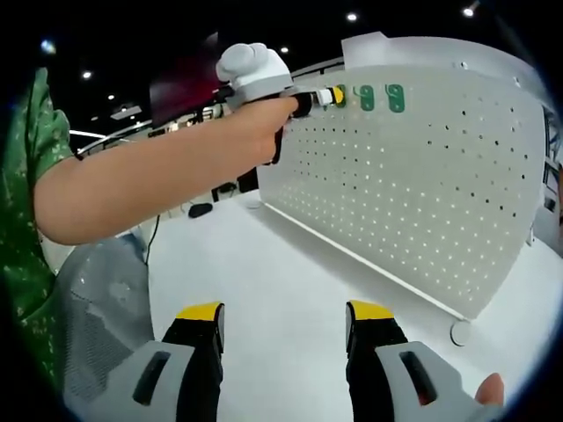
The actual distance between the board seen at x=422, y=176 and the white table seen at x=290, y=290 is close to 29 cm.
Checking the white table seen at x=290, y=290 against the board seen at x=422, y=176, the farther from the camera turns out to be the white table.
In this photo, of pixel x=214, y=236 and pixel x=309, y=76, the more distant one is pixel x=309, y=76.
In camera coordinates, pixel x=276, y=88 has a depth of 16 cm.
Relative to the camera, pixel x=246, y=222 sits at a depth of 56 cm.
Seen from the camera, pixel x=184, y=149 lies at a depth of 13 cm.
